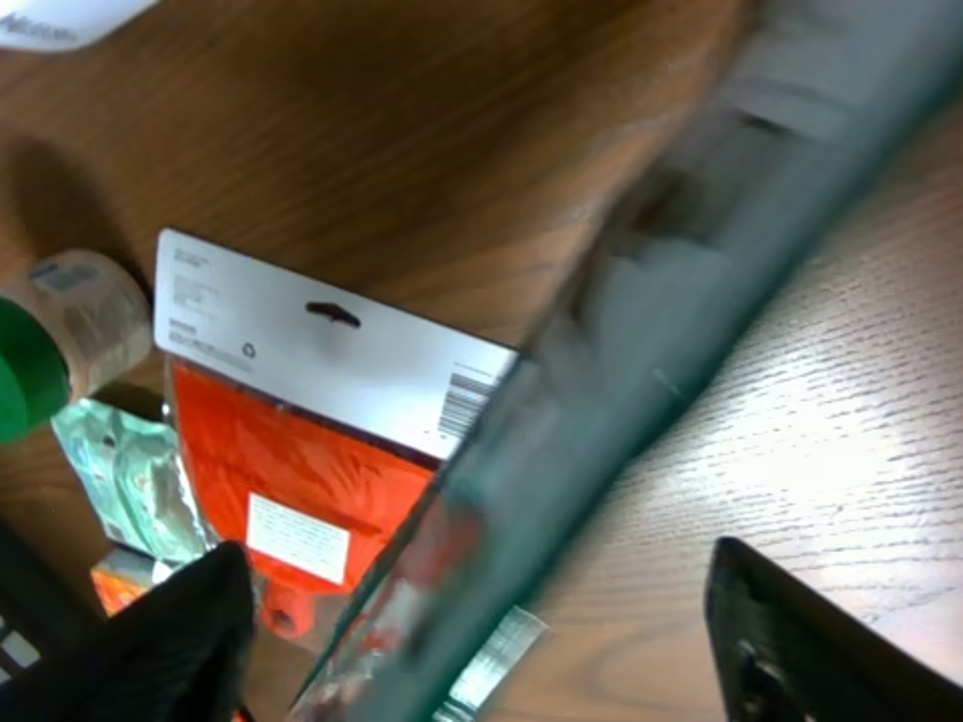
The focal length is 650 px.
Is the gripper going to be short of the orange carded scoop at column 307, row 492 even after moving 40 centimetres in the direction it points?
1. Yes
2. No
2.
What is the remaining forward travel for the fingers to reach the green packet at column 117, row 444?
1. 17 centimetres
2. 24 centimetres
2.
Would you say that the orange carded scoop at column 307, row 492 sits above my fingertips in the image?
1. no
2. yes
2.
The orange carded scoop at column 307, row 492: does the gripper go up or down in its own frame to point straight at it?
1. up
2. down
2.
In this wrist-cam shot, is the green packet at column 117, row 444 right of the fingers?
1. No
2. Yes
1.
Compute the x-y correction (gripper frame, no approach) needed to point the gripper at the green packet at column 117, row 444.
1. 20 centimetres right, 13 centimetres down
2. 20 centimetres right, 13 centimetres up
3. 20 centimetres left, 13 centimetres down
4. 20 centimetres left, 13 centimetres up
3.
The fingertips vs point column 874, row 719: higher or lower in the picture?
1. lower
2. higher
2.
